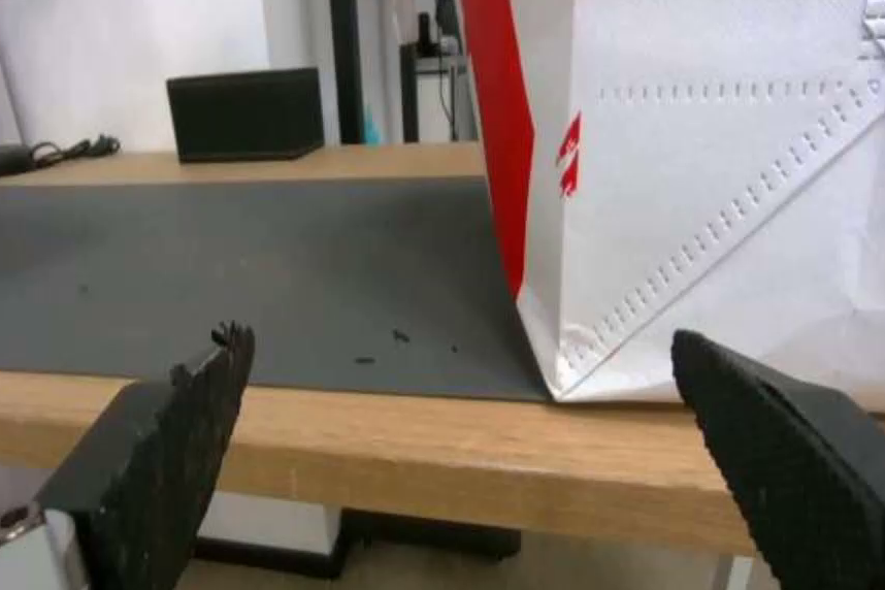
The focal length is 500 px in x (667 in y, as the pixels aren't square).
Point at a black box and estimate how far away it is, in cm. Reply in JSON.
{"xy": [248, 116], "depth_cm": 76.3}
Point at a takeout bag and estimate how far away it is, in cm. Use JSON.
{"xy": [698, 136], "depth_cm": 19.9}
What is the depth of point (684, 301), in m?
0.220
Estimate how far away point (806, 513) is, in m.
0.083
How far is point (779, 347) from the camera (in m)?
0.218
